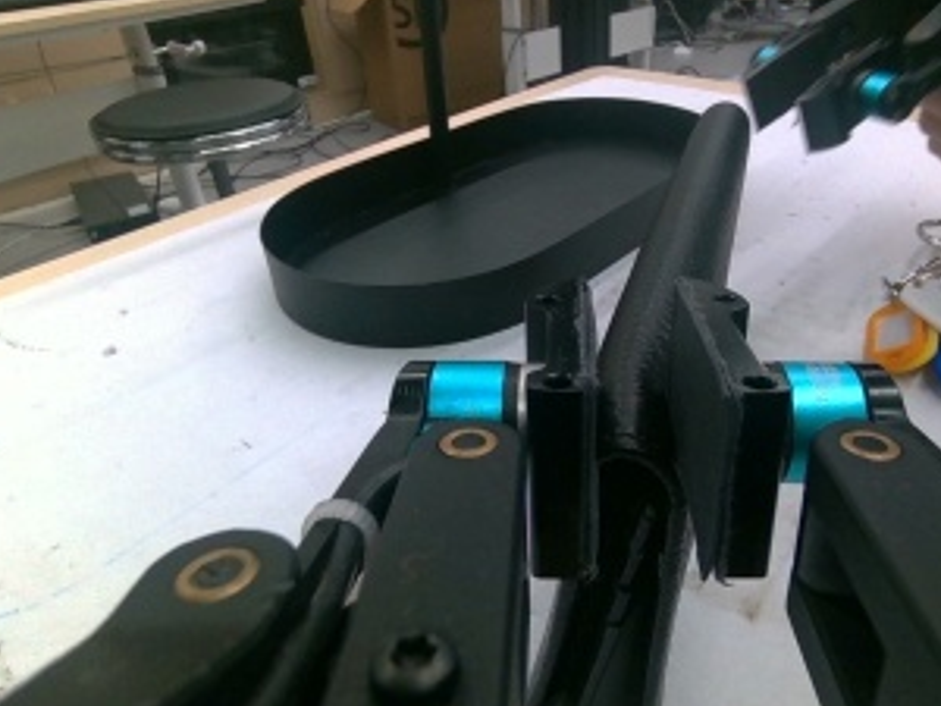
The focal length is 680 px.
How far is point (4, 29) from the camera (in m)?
1.060
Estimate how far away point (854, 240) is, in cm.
35.9
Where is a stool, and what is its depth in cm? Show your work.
Pixel: (196, 120)
Endpoints: (128, 162), (301, 105)
Size in the image = √((301 - 128)² + (162 - 105)²) = 182 px
Real size ≈ 26.1 cm
Distance from the camera = focal length × real size / size in the image = 680 × 26.1 / 182 = 97.5 cm
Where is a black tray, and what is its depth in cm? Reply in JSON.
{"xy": [415, 243], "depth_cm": 36.6}
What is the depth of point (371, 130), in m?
2.622
